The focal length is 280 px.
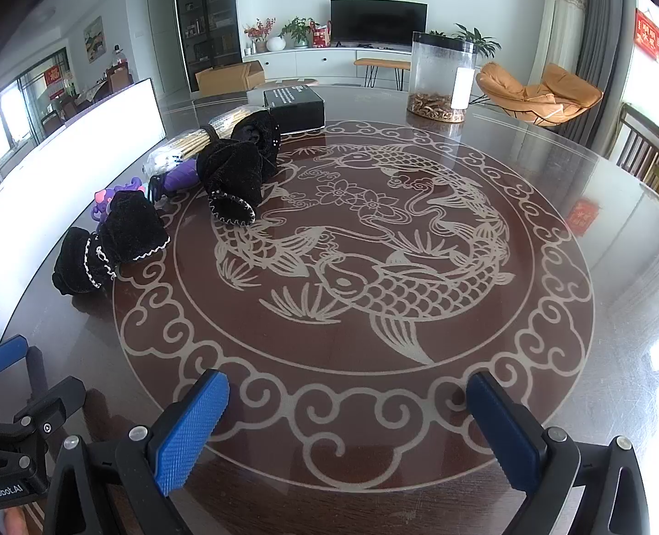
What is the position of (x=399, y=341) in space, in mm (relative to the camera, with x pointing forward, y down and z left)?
(124, 34, -32)

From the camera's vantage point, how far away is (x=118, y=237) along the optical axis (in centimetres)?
14.5

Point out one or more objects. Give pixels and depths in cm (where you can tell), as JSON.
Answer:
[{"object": "black box", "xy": [296, 108], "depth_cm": 25.9}, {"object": "clear jar", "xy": [442, 76]}]

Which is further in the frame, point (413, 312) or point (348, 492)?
point (413, 312)

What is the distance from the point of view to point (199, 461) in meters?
0.089

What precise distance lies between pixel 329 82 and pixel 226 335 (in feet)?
9.358

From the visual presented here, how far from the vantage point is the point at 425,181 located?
21.1cm

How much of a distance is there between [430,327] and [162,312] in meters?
0.145

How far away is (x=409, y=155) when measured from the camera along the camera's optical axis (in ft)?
0.792

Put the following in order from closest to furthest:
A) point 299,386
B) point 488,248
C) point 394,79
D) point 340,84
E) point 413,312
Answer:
point 299,386
point 413,312
point 488,248
point 394,79
point 340,84

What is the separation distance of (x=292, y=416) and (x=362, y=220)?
0.124 m

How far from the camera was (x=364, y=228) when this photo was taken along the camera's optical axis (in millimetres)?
175

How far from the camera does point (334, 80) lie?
2287 mm

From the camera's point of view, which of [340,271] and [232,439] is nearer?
[232,439]

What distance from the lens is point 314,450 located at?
94 mm

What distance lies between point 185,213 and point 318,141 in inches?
5.74

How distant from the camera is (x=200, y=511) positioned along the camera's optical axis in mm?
74

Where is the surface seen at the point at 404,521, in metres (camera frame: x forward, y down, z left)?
(0.071, 0.096, -0.027)
